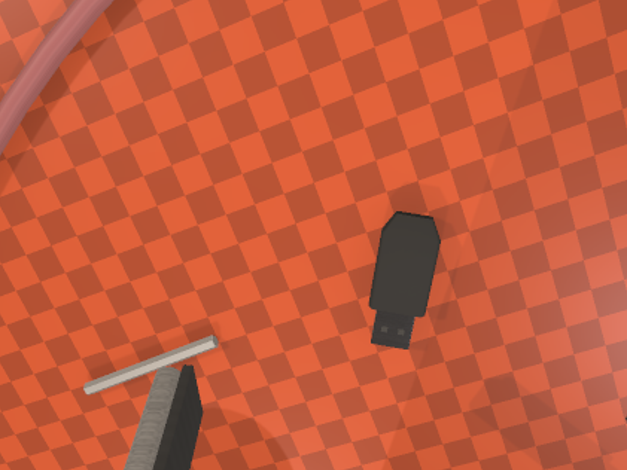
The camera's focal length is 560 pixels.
<question>Give the 3D distance separating the spot at pixel column 390, row 8 and the USB stick seen at column 402, row 277. Answer in inches.</question>
<answer>3.0</answer>
<question>Give the 3D distance separating the spot at pixel column 113, row 330 and the spot at pixel column 626, row 455. Answer in inches.</question>
<answer>7.0</answer>
<question>Give the 3D distance separating the spot at pixel column 365, row 344 and the spot at pixel column 550, row 133. Answer in inches.</question>
<answer>3.3</answer>
<question>Give the 3D distance separating the spot at pixel column 382, row 429 and the spot at pixel column 447, row 52. Answer in inches.</question>
<answer>4.8</answer>
